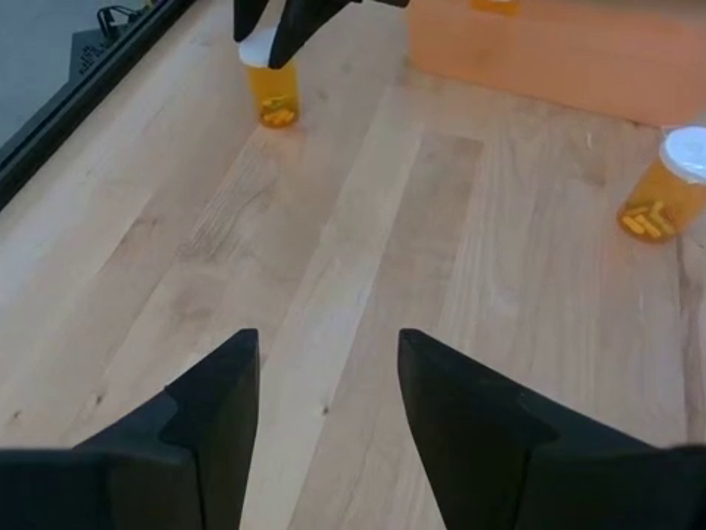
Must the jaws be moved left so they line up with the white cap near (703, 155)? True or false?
false
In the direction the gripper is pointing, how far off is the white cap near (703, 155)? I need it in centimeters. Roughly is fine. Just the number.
19
